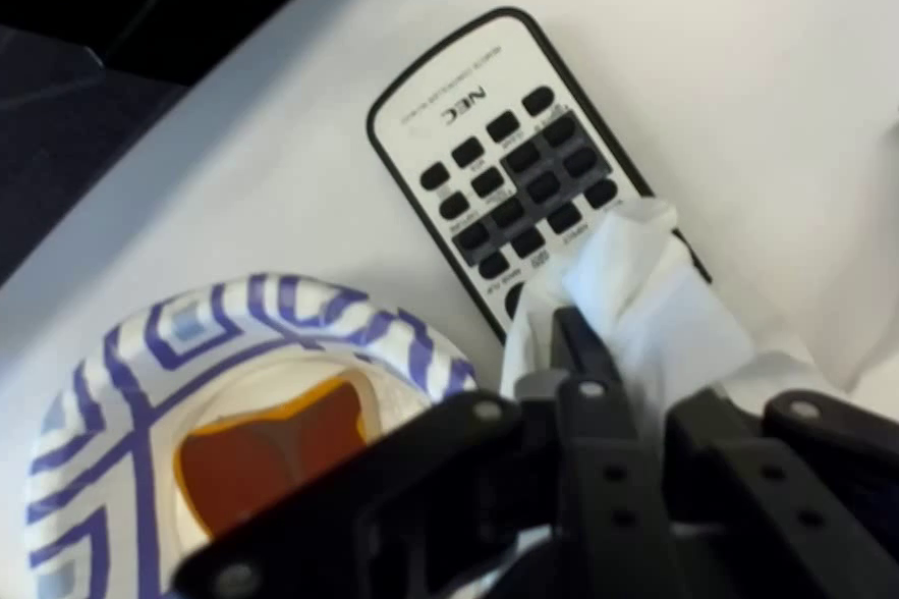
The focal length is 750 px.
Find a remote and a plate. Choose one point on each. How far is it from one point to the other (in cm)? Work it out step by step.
Remote: pixel (504, 156), depth ≈ 18.7 cm
Plate: pixel (93, 478), depth ≈ 20.5 cm
Offset in the image plane ≈ 14.0 cm
Depth offset = 20.5 - 18.7 = 1.8 cm
Total distance = √(offset in the image plane² + depth offset²) = √(14.0² + 1.8²) = 14.1 cm
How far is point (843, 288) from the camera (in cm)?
18.3
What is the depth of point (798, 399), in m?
0.12
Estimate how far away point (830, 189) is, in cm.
18.2
